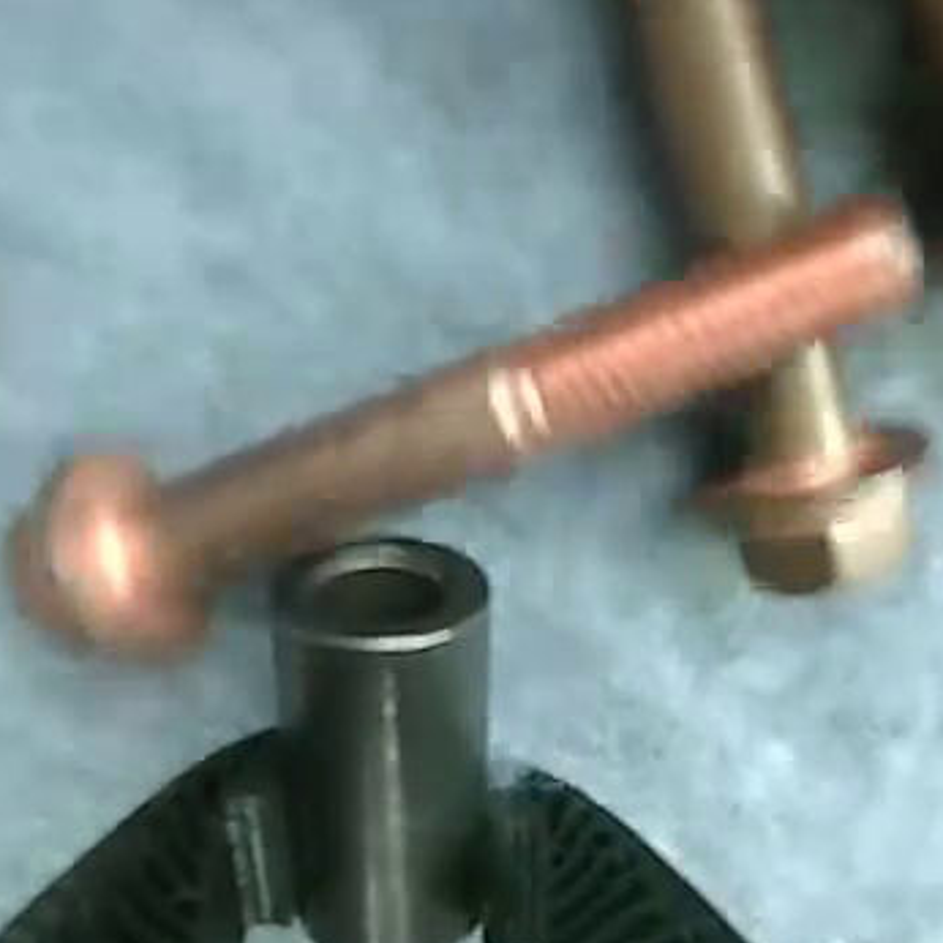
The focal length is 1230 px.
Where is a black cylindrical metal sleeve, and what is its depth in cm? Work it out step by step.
Pixel: (396, 707)
Opposite edges: (283, 752), (485, 749)
Apparent size = √((485 - 283)² + (752 - 749)²) = 202 px
True size ≈ 1.8 cm
Depth = focal length × true size / apparent size = 1230 × 1.8 / 202 = 11.0 cm
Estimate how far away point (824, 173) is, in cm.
10.3
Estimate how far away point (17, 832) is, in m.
0.133
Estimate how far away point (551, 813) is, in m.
0.114
